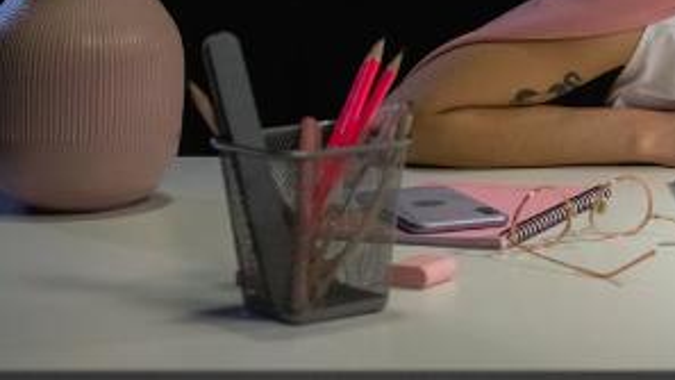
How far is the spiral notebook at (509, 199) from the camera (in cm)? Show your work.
Edge pixels: (400, 198), (610, 198)
Physical size across the view ≈ 14.9 cm
Apparent size = 610 - 400 = 210 px
Focal length ≈ 4410 px
Distance from the camera = focal length * physical size / apparent size = 4410 * 14.9 / 210 = 312.9 cm
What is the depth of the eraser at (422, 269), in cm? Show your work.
Edge pixels: (388, 272), (456, 272)
Physical size across the view ≈ 4.5 cm
Apparent size = 456 - 388 = 68 px
Distance from the camera = focal length * physical size / apparent size = 4410 * 4.5 / 68 = 291.8 cm
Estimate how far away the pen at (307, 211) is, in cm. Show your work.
Edge pixels: (310, 116), (300, 306)
Physical size across the view ≈ 12.3 cm
Apparent size = sqrt((310 - 300)^2 + (306 - 116)^2) = 190 px
Distance from the camera = focal length * physical size / apparent size = 4410 * 12.3 / 190 = 285.5 cm
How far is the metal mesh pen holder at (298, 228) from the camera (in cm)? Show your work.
Edge pixels: (297, 126), (297, 325)
Physical size across the view ≈ 12.9 cm
Apparent size = 325 - 126 = 199 px
Distance from the camera = focal length * physical size / apparent size = 4410 * 12.9 / 199 = 285.9 cm
